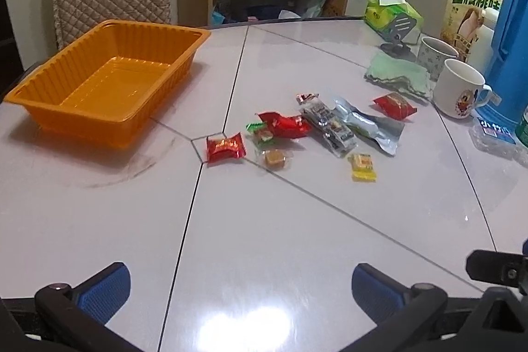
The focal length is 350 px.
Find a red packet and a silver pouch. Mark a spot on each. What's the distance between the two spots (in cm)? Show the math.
Red packet: at (225, 147), depth ≈ 40.8 cm
Silver pouch: at (366, 122), depth ≈ 45.4 cm
Difference across the image ≈ 19.8 cm
Depth difference = 45.4 − 40.8 = 4.6 cm
Distance = √(difference across the image² + depth difference²) = √(19.8² + 4.6²) = 20.3 cm
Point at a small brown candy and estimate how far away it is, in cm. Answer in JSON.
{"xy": [274, 159], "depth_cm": 40.8}
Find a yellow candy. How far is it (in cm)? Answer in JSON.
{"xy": [364, 166], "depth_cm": 41.0}
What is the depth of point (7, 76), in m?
1.884
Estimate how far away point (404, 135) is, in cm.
48.2
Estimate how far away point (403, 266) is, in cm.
32.9
